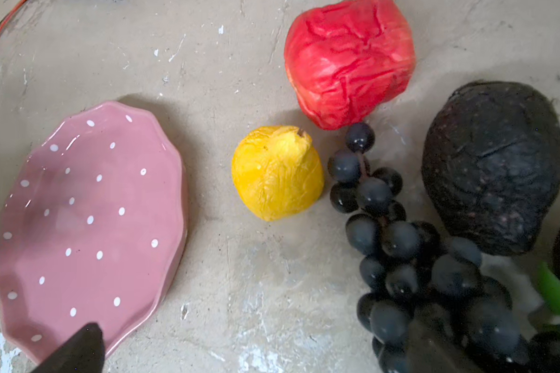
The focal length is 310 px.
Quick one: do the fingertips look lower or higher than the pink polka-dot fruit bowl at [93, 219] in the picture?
Lower
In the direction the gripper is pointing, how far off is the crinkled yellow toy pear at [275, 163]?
3.7 in
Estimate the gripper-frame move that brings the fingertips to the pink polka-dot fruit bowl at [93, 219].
5.4 in to the left / 2.8 in down / 6.1 in forward
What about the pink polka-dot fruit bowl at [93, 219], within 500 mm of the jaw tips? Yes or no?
Yes
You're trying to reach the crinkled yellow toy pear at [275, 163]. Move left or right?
Right
